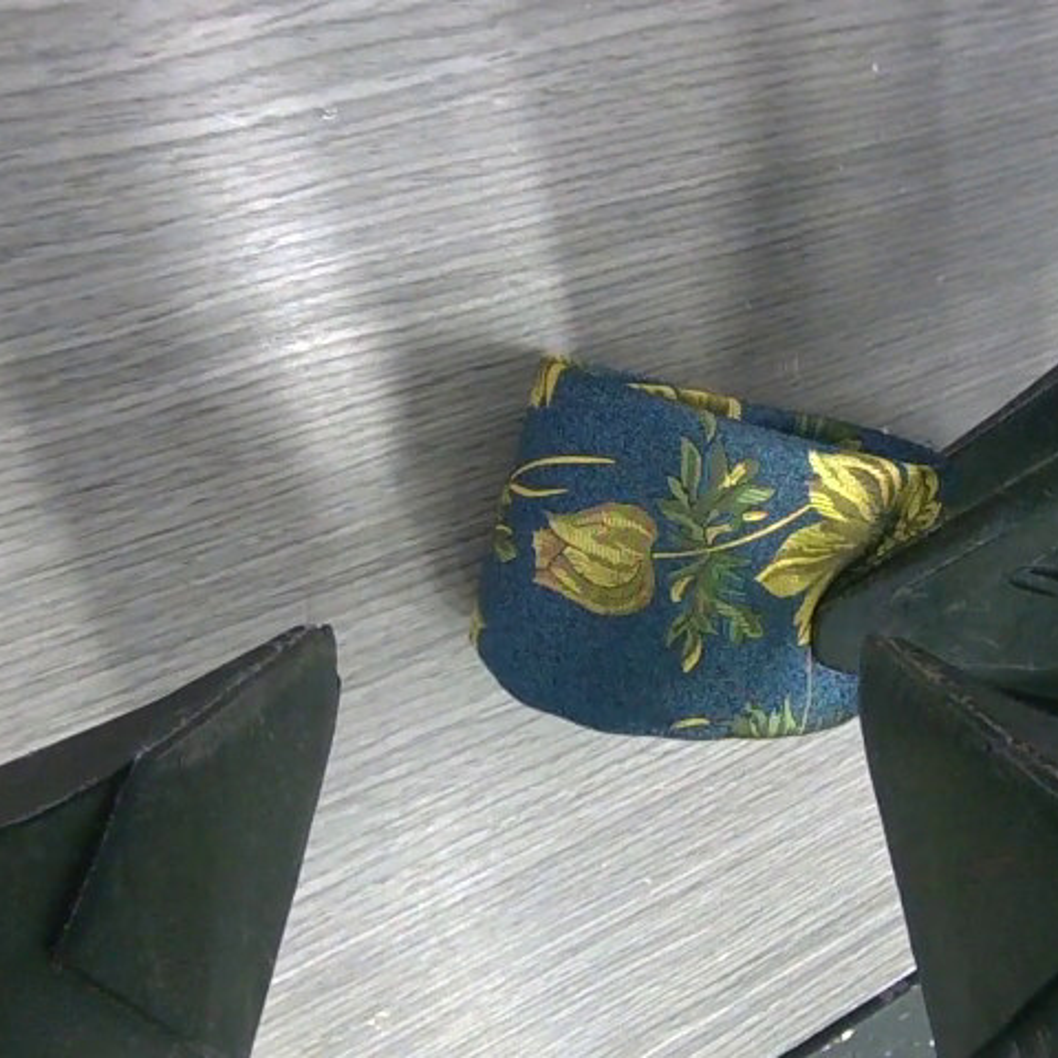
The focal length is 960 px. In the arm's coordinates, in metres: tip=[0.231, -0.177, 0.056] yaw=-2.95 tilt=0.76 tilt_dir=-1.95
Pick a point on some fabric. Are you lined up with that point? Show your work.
Fabric: pixel (697, 505)
Where the gripper would land, going straight down: (574, 634)
Offset right in the picture ≈ 0.018 m
Offset up in the picture ≈ 0.021 m
Picture right, in the arm's axes = (cos(yaw), sin(yaw)) = (cos(-2.95), sin(-2.95)) = (-0.982, -0.190)
Picture up, in the arm's axes = (-sin(yaw), cos(yaw)) = (0.190, -0.982)
Move = offset right · picture right + offset up · picture up = 0.018 · (-0.982, -0.190) + 0.021 · (0.190, -0.982) = (-0.014, -0.024) m
Target = tip + move = (0.231, -0.177) + (-0.014, -0.024) = (0.217, -0.201) m
Length of the move = √((-0.014)² + (-0.024)²) = 0.028 m
Lined up (within 0.02 m)? 0.028 ≥ 0.02, so no
